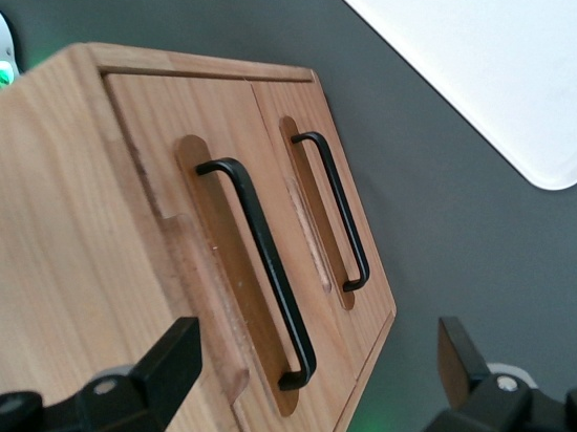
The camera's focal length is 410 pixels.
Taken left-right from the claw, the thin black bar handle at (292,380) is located 25 mm to the left.
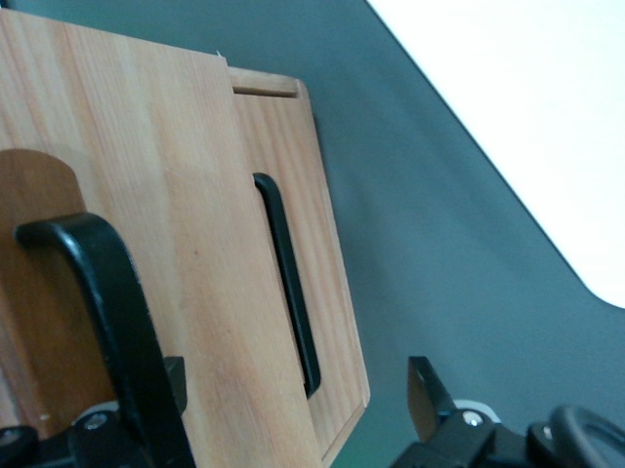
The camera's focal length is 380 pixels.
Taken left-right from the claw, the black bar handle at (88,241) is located 49 mm to the left.
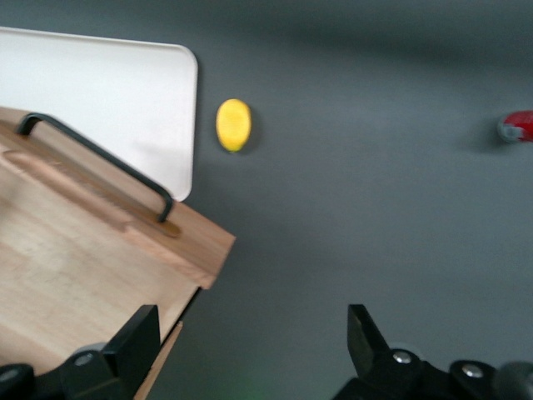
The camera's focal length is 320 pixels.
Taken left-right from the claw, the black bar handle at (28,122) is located 225 mm to the left.
